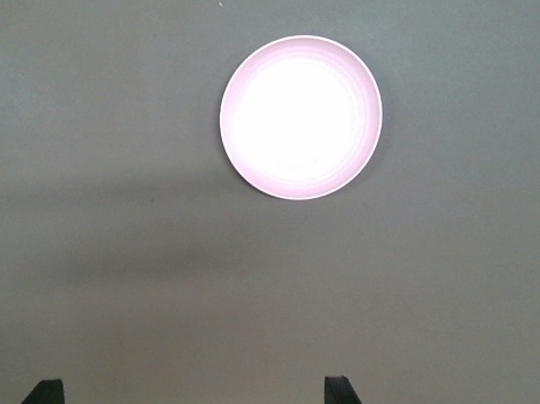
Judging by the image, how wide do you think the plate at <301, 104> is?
0.20m
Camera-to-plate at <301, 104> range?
0.55m
